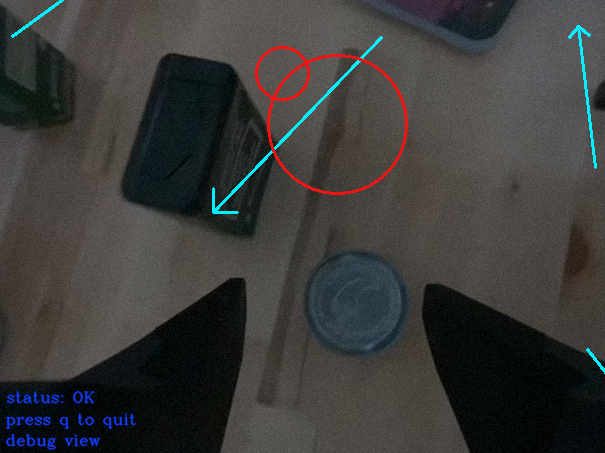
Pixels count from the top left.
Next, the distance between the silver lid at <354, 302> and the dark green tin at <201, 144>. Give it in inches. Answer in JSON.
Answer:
{"result_in": 4.2}
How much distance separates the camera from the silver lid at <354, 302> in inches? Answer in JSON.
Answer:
{"result_in": 7.7}
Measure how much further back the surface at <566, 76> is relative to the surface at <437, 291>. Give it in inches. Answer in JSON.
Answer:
{"result_in": 3.9}
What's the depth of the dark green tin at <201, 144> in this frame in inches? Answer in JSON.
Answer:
{"result_in": 5.4}
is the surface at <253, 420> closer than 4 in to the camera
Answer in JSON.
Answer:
{"result": false}
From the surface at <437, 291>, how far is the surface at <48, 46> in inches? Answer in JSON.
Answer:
{"result_in": 9.6}
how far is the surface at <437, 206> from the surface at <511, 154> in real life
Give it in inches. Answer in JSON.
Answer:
{"result_in": 1.7}
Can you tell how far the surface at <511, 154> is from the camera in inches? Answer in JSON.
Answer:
{"result_in": 7.8}
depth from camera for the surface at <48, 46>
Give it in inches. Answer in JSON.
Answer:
{"result_in": 8.8}
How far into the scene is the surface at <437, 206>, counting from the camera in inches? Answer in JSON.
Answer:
{"result_in": 7.9}
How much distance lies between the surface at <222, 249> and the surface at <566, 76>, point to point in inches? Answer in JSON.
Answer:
{"result_in": 7.6}
